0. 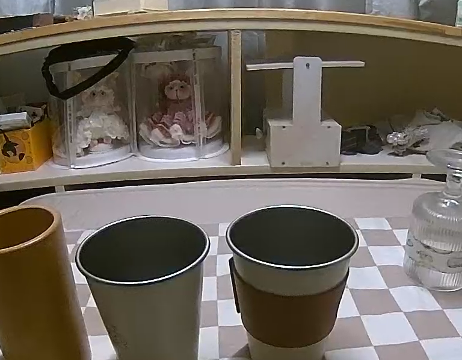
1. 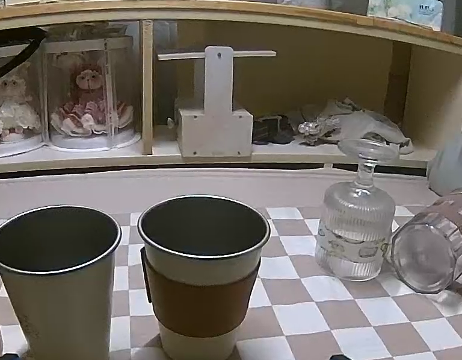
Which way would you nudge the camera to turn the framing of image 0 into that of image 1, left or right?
Right.

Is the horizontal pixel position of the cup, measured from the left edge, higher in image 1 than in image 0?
No.

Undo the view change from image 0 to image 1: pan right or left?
Left.

